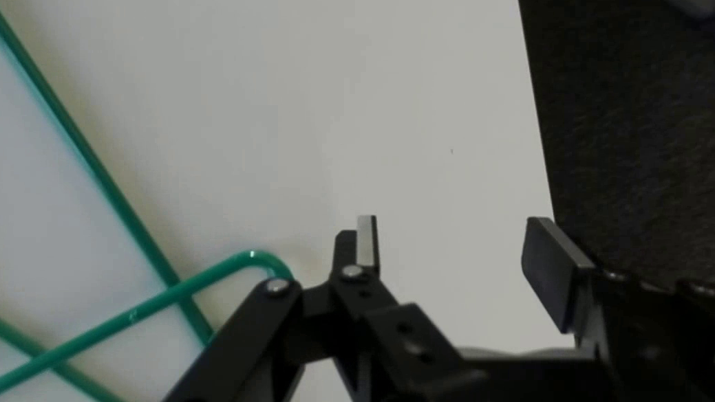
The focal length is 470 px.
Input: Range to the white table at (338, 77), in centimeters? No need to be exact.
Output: 25cm
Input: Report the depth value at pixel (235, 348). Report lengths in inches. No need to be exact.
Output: 4in
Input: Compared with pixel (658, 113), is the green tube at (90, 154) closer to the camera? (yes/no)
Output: yes
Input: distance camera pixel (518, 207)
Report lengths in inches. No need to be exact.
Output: 10in
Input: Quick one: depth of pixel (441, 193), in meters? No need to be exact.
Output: 0.26m
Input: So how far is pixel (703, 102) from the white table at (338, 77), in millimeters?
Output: 1019mm
